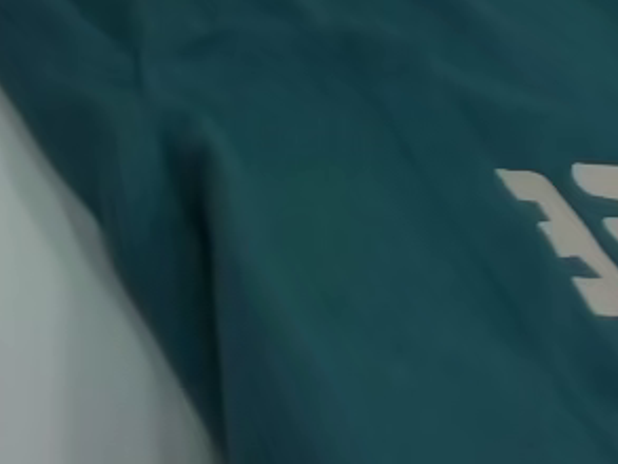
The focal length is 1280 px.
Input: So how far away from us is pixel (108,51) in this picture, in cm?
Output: Depth: 29.6 cm.
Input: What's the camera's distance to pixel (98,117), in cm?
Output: The depth is 27.6 cm.
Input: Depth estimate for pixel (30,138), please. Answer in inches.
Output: Roughly 10.7 in.
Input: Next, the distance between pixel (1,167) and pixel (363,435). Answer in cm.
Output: That's roughly 9.2 cm.
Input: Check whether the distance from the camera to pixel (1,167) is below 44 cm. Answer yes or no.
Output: yes
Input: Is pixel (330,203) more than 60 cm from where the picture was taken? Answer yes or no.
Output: no
